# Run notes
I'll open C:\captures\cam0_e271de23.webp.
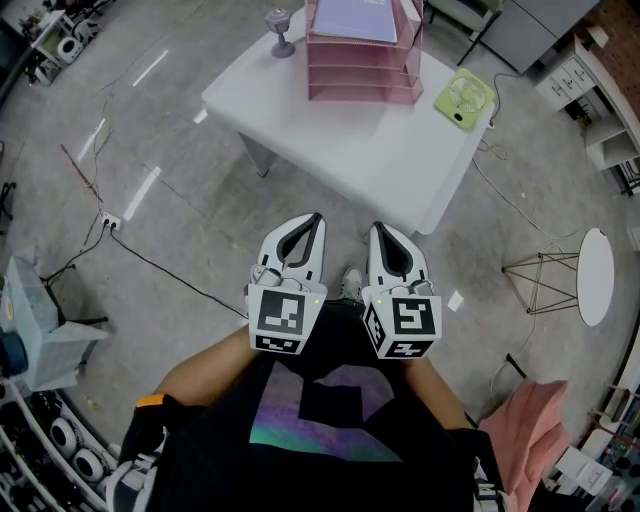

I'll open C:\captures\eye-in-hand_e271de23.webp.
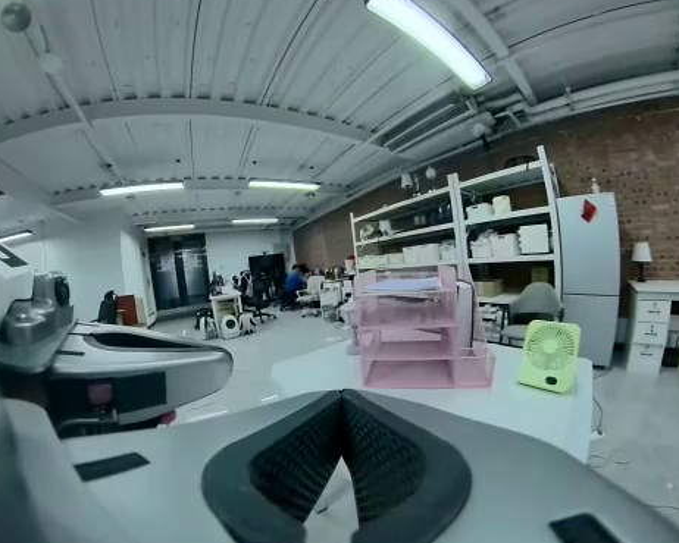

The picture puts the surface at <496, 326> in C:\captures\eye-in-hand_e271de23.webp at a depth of 1.90m.
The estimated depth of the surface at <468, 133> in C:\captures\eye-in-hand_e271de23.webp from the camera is 2.27m.
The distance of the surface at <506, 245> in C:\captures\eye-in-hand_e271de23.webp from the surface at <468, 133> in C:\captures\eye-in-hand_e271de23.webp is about 1.50m.
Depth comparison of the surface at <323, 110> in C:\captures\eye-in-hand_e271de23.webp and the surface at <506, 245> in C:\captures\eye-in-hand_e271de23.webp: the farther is the surface at <323, 110> in C:\captures\eye-in-hand_e271de23.webp.
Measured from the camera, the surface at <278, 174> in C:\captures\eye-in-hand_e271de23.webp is 3.90m away.
